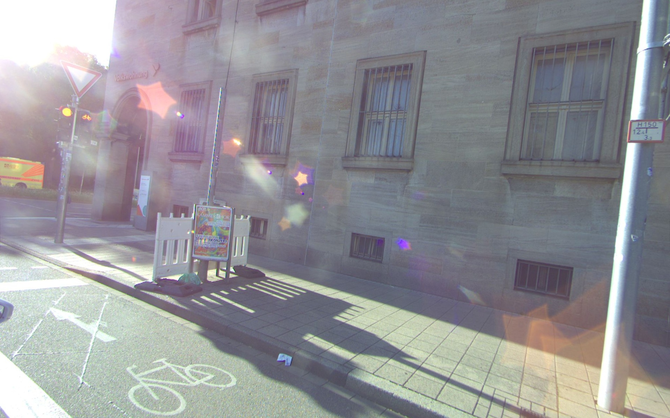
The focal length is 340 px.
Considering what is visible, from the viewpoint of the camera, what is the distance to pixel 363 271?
7.56m

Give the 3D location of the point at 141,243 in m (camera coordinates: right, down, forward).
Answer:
(-5.28, 0.66, 9.33)

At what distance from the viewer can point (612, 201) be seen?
17.8 ft

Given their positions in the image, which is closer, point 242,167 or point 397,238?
point 397,238

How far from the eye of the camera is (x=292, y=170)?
875cm

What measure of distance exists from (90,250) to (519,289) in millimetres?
9135

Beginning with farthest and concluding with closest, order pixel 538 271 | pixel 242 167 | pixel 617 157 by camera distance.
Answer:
1. pixel 242 167
2. pixel 538 271
3. pixel 617 157

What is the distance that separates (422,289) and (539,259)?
2122 millimetres

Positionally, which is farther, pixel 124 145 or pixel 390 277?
pixel 124 145

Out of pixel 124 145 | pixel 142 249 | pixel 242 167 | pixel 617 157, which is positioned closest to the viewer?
pixel 617 157

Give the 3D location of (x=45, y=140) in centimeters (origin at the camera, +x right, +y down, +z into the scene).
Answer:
(-3407, -877, 4030)

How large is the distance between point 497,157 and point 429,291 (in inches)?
108

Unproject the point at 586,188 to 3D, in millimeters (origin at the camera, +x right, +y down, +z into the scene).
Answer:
(4067, -463, 5609)

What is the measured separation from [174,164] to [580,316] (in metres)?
11.4

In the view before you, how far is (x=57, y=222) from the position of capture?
1193 centimetres

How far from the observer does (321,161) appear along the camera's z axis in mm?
8330

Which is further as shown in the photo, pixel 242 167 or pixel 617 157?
pixel 242 167

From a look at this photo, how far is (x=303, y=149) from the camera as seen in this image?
861cm

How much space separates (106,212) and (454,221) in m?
13.4

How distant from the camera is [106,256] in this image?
7474 millimetres

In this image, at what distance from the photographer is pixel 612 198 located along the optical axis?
5415mm

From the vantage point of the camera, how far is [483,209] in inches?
251

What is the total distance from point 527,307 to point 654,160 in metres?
3.50
